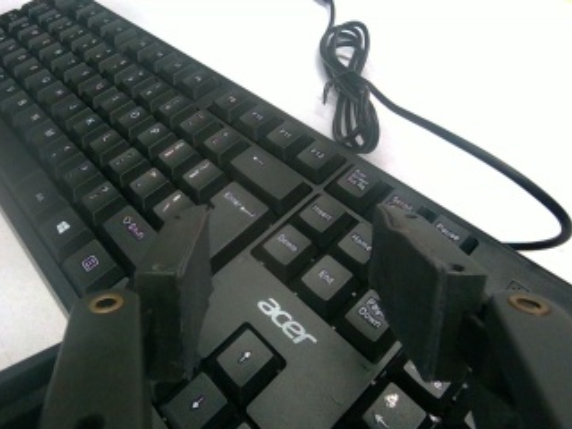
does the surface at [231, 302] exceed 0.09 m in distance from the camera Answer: yes
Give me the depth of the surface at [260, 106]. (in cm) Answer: About 18.9 cm from the camera.
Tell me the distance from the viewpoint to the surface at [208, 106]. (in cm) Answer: I'd say 19.7 cm.
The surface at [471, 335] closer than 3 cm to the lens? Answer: no
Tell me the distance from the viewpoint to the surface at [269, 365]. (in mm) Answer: Roughly 120 mm.
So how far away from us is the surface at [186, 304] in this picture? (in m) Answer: Looks like 0.074 m.
